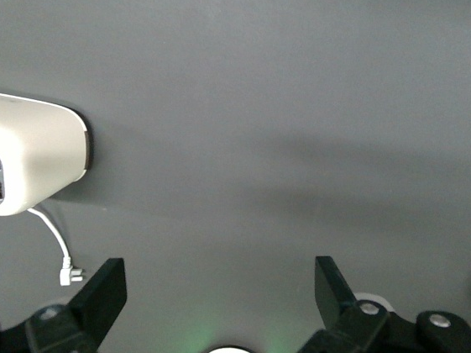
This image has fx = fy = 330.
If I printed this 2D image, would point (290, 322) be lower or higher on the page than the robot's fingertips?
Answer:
Lower.
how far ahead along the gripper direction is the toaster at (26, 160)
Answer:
25.1 cm.
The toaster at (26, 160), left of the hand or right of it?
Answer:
Left.
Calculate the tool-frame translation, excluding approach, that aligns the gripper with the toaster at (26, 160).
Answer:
Left 26.5 cm, up 3.4 cm.
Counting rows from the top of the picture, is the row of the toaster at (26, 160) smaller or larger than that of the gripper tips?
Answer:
Smaller.
